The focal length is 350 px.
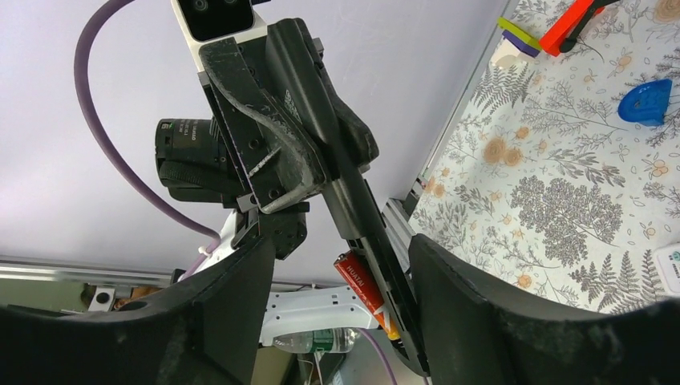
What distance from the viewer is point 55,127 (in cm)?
58.1

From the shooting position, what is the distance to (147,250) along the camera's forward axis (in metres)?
0.75

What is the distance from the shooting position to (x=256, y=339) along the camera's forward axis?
0.11 metres

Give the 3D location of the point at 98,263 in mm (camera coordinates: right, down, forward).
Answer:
(-522, 143, 732)

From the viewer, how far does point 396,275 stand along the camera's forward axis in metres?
0.13

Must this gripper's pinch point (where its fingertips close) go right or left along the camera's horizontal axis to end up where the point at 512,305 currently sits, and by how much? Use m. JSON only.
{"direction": "right", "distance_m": 0.035}

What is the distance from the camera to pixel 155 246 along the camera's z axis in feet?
2.45

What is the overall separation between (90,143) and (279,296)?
1.435 feet

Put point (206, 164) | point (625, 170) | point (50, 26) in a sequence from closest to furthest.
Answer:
1. point (206, 164)
2. point (625, 170)
3. point (50, 26)

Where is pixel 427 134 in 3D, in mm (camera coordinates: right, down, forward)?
(188, -138, 770)

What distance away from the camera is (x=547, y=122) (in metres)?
0.49

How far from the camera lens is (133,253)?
0.74 metres

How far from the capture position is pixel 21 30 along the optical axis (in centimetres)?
50.5

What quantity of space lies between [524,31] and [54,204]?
2.872 feet

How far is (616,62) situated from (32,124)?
0.86m

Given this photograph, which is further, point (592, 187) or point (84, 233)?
point (84, 233)

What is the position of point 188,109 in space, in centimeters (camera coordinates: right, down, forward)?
(-27.8, -15.7, 62.2)

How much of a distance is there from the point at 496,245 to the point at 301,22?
49.1 centimetres

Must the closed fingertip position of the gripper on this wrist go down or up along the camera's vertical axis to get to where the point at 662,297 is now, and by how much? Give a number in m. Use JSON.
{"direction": "down", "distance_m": 0.082}

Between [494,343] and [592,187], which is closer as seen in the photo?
[494,343]

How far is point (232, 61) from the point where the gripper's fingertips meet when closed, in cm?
11.5

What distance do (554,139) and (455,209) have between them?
0.20 m

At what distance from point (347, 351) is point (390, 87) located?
64.3cm

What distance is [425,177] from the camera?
759 millimetres

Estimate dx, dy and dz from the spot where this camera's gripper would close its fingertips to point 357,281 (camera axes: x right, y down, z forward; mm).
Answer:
(7, 18, -3)

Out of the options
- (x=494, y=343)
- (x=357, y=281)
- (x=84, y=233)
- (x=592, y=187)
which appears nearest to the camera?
(x=494, y=343)

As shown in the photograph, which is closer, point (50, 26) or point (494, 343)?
point (494, 343)
